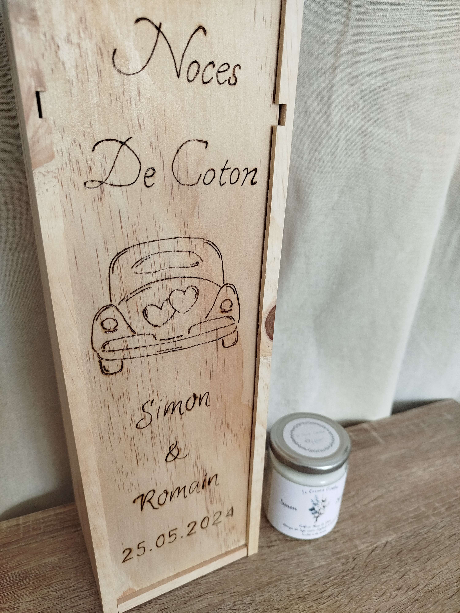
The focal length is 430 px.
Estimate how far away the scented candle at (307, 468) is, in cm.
32.6
